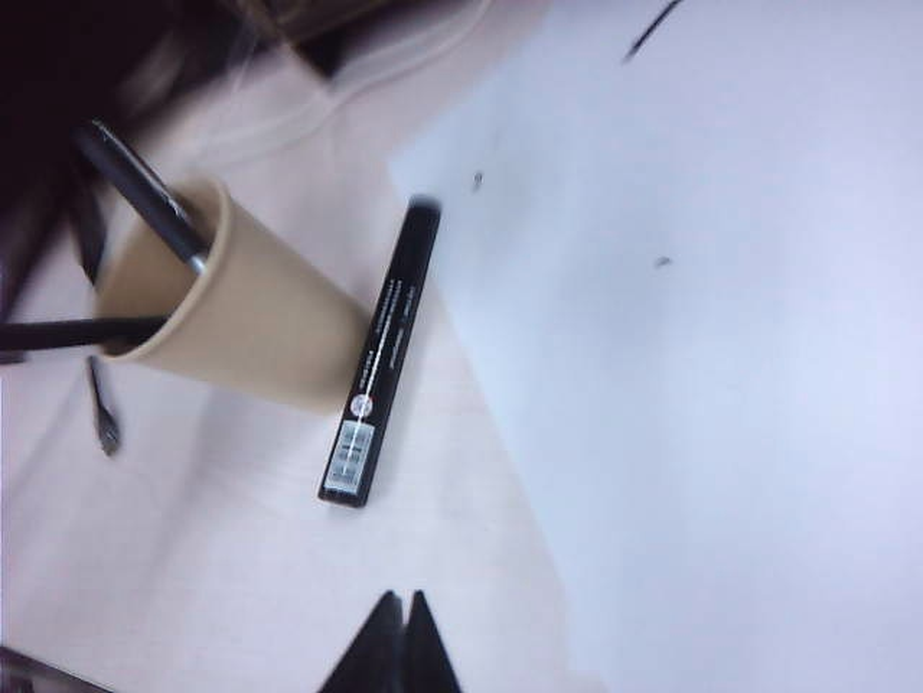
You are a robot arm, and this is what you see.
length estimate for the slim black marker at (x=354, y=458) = 137 mm.
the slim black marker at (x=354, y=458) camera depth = 250 mm.
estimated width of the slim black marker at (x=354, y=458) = 16 mm.
